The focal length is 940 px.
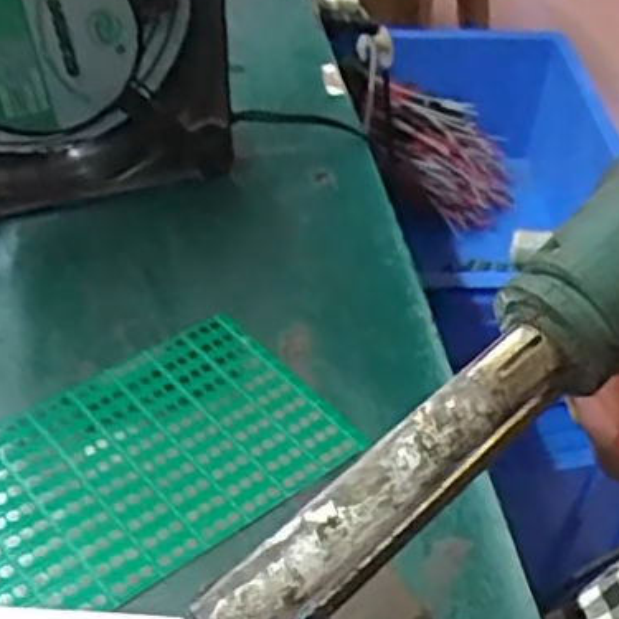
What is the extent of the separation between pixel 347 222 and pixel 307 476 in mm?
117

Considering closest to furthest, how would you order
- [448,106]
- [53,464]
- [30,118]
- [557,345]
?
[557,345] → [53,464] → [30,118] → [448,106]

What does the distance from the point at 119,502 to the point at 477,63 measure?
105.7 cm

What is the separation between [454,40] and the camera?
1.198 metres

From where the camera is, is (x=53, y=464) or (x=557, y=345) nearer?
(x=557, y=345)

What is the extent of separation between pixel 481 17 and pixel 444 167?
0.471 m

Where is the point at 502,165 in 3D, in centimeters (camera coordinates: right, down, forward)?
(24.9, -18.3, 121.9)

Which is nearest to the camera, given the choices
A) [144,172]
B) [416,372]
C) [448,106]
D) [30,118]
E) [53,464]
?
[53,464]

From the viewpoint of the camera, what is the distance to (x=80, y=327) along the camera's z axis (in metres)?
0.291

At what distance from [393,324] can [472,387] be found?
0.126 metres

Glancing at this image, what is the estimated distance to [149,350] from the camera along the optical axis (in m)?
0.281

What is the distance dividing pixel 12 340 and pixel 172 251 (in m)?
0.062

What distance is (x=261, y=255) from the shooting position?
0.322 m

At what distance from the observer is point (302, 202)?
0.344 meters

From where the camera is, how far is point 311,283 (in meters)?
0.310

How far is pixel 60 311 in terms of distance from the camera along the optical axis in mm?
297

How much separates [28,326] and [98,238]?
47 mm

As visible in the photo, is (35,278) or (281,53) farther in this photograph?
(281,53)

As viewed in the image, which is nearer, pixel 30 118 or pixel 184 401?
pixel 184 401

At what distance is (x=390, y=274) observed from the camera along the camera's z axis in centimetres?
31.2

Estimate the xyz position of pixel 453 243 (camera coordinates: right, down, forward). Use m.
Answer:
(0.181, -0.082, 1.184)

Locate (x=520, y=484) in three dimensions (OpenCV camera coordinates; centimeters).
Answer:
(21.3, 17.7, 92.7)

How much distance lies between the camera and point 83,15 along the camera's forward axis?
0.297 m
